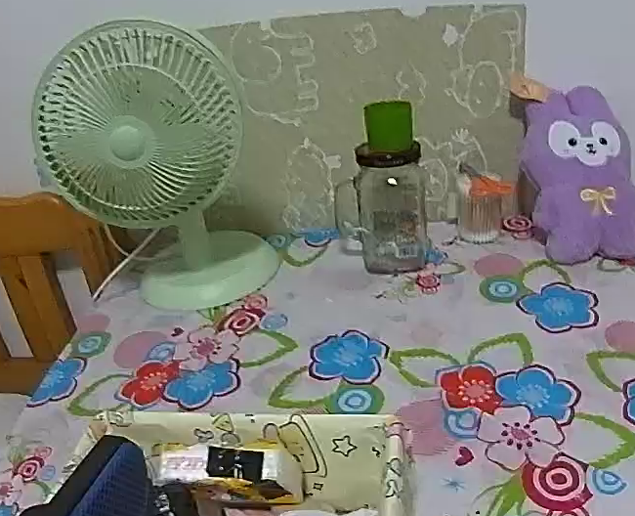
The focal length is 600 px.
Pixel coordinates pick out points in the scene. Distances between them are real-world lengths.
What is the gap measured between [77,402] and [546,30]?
68.5cm

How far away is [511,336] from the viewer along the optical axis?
1.787 ft

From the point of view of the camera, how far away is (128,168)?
554 mm

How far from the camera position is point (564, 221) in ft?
2.105

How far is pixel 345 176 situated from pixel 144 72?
345 millimetres

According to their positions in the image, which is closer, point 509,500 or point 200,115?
point 509,500

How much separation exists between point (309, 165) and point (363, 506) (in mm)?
515

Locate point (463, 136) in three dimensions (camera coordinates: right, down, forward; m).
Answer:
(0.187, -0.159, 0.752)

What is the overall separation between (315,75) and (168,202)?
0.879 ft

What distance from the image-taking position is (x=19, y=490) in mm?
441

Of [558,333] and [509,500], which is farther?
[558,333]

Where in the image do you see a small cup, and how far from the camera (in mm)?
(480,213), 710 mm

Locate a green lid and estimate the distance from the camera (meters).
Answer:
(390, 126), 0.624 meters

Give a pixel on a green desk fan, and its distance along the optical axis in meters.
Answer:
(148,164), 0.554 meters

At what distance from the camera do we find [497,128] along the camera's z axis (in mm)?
744

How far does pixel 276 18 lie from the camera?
705mm

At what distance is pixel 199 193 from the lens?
0.600 metres

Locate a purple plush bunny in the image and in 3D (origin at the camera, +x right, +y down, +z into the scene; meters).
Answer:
(585,179), at (0.304, -0.092, 0.634)

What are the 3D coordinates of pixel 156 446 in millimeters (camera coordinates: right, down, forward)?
(-106, 120, 367)

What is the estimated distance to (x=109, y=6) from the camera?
707 millimetres

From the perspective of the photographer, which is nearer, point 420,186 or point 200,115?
point 200,115
